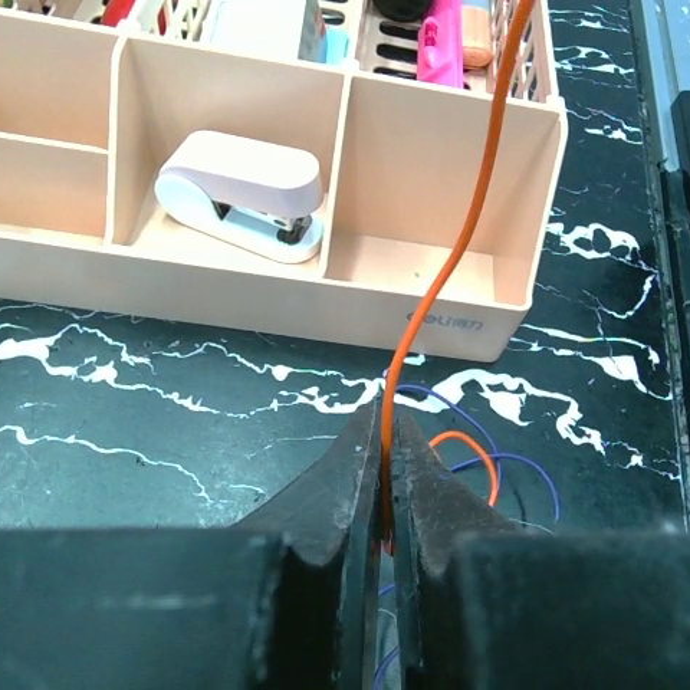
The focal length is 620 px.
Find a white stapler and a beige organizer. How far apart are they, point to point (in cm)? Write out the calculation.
White stapler: at (237, 186), depth: about 23.0 cm
Beige organizer: at (35, 82), depth: about 23.5 cm
Difference in the image plane: about 8.9 cm
Depth difference = 23.5 - 23.0 = 0.5 cm
Distance = sqrt(difference in the image plane^2 + depth difference^2) = sqrt(8.9^2 + 0.5^2) = 8.9 cm
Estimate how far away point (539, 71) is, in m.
0.259
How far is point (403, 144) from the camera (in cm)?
25.0
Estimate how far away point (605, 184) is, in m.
0.354
